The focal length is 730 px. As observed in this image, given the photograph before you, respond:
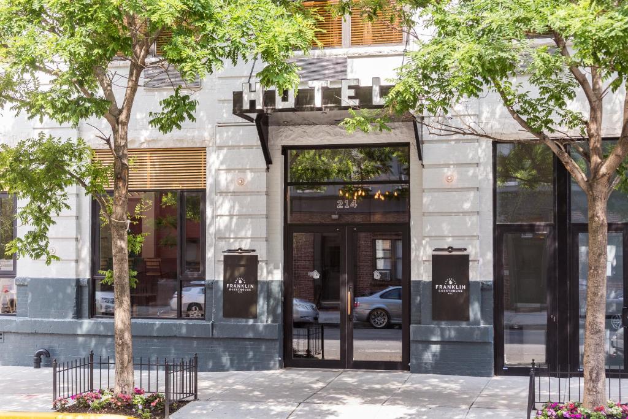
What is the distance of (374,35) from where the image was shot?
544 inches

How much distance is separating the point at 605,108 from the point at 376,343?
5.82m

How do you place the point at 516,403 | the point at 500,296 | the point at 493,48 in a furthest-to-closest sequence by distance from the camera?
the point at 500,296
the point at 516,403
the point at 493,48

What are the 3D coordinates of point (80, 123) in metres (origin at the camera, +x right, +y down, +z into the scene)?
(-4.67, -1.72, 14.61)

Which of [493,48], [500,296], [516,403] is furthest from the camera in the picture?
[500,296]

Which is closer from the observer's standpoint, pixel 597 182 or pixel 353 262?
pixel 597 182

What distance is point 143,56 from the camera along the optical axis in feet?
35.7

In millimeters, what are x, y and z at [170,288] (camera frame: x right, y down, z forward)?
(-2804, 1530, 14227)

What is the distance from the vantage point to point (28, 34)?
9.66 m

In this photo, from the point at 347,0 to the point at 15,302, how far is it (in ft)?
29.5

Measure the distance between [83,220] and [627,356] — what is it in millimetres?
10439

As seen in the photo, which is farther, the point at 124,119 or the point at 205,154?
the point at 205,154

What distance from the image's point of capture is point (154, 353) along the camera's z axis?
46.2ft

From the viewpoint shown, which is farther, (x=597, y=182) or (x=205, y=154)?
(x=205, y=154)

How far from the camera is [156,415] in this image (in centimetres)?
1015

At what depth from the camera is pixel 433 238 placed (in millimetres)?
13125

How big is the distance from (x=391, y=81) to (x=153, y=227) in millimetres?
6569

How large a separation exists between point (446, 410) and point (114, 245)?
5351 mm

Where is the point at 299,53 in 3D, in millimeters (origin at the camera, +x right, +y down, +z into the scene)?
(-278, -3016, 14070)

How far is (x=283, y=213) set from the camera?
1404 centimetres

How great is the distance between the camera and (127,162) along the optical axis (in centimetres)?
1098

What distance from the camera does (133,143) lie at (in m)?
14.4

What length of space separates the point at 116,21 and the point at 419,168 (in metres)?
6.01
